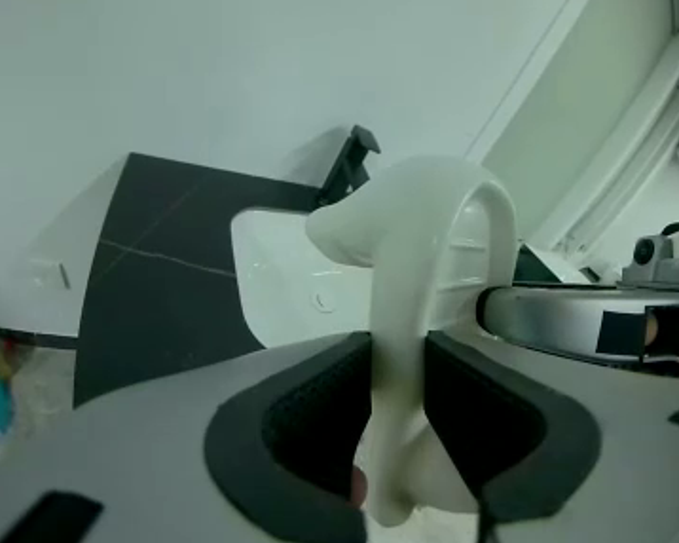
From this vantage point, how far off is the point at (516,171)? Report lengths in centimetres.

About 113.4 cm.

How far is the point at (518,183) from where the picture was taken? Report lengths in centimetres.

About 122.2 cm.

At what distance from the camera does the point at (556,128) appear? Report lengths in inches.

About 39.2 in.

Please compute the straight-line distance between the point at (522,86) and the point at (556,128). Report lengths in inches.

About 27.9 in.

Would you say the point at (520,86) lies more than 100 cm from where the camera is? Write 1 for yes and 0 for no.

0

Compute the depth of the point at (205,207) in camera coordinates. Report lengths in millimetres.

About 439 mm.

